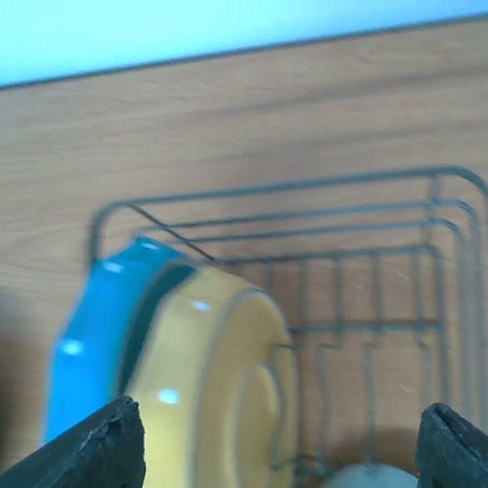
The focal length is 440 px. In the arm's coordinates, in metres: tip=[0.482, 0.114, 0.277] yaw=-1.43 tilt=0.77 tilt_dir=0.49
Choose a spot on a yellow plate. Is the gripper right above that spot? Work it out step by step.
Yellow plate: at (212, 387)
Where the gripper would land: (392, 381)
Error right in the image ≈ -0.067 m
Error up in the image ≈ 0.001 m
Image right, in the arm's axes = (cos(yaw), sin(yaw)) = (cos(-1.43), sin(-1.43)) = (0.140, -0.990)
Image up, in the arm's axes = (-sin(yaw), cos(yaw)) = (0.990, 0.140)
Move = error right × image right + error up × image up = -0.067 × (0.140, -0.990) + 0.001 × (0.990, 0.140) = (-0.008, 0.066) m
Target = tip + move = (0.482, 0.114) + (-0.008, 0.066) = (0.474, 0.180) m
Distance to move = √((-0.008)² + 0.066²) = 0.066 m
Lined up (within 0.02 m)? 0.066 ≥ 0.02, so no
